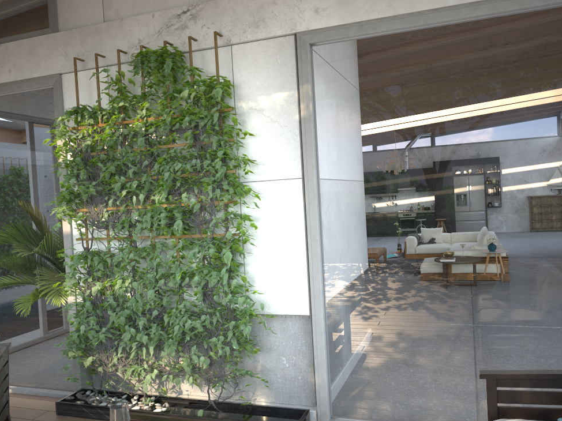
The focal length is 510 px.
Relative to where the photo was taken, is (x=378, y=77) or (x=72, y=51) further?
(x=72, y=51)

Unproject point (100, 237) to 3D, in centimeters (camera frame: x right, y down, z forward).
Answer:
(-136, 20, 387)

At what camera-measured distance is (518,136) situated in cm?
303

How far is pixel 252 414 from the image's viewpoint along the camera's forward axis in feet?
11.6

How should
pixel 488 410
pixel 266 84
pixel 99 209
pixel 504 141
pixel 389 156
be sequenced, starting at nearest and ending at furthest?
pixel 488 410, pixel 504 141, pixel 389 156, pixel 266 84, pixel 99 209

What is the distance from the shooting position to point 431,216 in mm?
3215

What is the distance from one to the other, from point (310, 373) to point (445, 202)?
1500 millimetres

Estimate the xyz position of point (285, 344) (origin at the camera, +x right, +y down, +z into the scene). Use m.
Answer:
(0.03, 0.96, 3.64)

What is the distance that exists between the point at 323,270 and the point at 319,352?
0.56m

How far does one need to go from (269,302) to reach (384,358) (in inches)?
33.8

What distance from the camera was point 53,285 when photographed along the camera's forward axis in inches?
153

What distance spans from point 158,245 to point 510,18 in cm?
271

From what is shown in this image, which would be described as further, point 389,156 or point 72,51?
point 72,51

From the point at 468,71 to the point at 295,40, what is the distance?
1.13 metres

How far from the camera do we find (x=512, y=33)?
3.02 metres

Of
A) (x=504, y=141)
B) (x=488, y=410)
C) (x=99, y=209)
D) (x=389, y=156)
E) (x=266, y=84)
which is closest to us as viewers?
(x=488, y=410)

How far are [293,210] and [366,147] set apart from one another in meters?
0.65

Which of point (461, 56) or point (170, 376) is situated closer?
point (461, 56)

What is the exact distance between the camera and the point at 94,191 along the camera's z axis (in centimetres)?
376

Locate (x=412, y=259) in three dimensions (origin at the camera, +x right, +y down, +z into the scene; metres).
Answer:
(0.84, 0.31, 3.27)

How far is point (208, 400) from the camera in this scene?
359 centimetres

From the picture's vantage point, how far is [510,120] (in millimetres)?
3037

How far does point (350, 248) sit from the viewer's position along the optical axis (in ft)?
11.2
